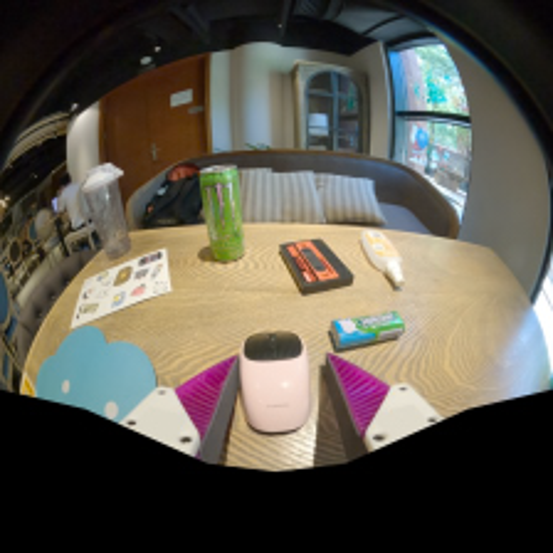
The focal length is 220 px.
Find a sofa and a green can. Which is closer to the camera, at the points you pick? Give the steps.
Sofa: pixel (297, 161), depth ≈ 120.2 cm
Green can: pixel (223, 213), depth ≈ 30.4 cm
Compare the depths: 30.4 < 120.2
Answer: green can
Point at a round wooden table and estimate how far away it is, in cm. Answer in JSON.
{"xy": [248, 309], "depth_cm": 26.5}
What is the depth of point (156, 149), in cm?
224.8
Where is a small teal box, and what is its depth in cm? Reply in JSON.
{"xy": [369, 327], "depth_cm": 20.8}
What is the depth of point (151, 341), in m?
0.220
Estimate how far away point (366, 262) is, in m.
0.345
